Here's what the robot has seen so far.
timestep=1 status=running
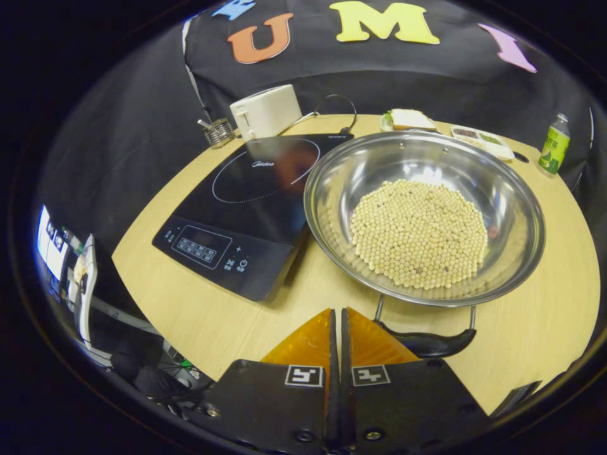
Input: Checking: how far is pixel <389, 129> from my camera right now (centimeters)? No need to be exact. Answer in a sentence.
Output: It's about 42 cm away.
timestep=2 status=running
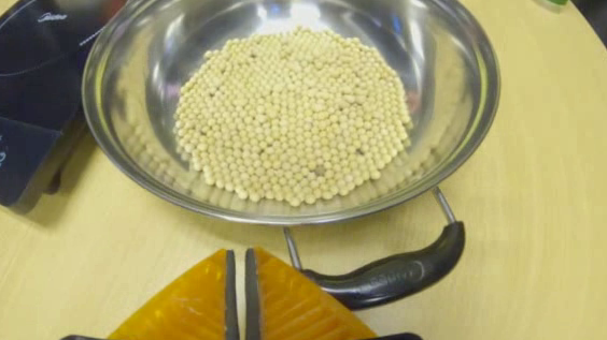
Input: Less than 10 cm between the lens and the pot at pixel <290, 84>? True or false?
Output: false
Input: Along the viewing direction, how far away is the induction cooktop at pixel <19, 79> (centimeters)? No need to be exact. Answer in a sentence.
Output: The induction cooktop at pixel <19, 79> sits about 22 cm away.
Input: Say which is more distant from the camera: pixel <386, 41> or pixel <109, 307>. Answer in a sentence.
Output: That would be pixel <386, 41>.
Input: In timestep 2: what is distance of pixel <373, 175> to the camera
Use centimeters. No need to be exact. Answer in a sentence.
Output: It's 23 cm away.
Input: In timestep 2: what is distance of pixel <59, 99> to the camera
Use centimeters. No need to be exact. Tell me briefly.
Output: 21 cm or so.
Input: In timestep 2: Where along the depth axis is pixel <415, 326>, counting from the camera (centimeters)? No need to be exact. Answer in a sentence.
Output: It's about 19 cm away.
